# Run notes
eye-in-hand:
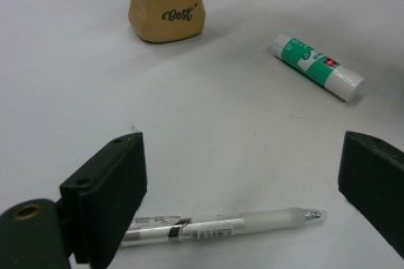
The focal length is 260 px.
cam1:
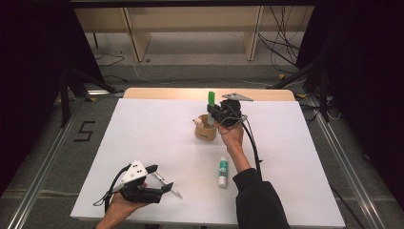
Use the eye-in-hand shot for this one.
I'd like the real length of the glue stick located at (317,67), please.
It's about 9.9 cm long.
